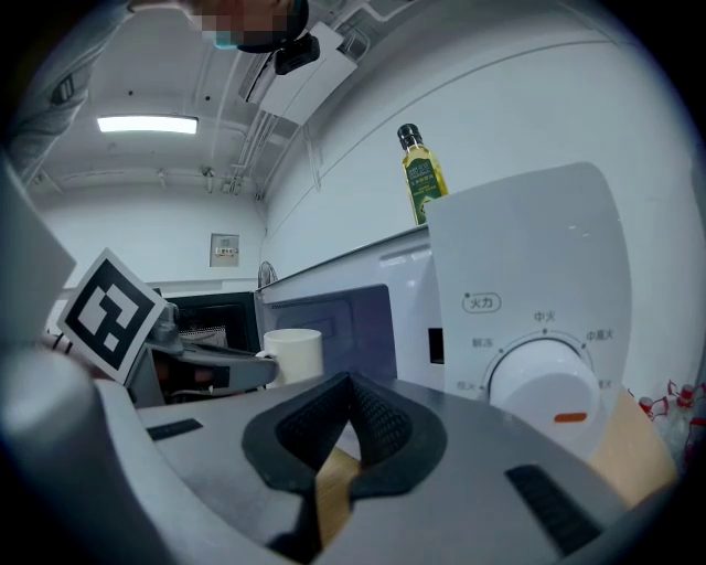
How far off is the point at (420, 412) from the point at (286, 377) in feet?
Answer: 0.5
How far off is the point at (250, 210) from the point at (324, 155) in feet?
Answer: 6.2
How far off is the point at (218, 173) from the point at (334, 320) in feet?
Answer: 9.8
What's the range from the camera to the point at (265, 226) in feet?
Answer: 8.5
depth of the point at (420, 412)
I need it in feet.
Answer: 0.2
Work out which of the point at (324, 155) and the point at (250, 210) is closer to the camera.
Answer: point at (324, 155)
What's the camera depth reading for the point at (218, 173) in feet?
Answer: 5.9
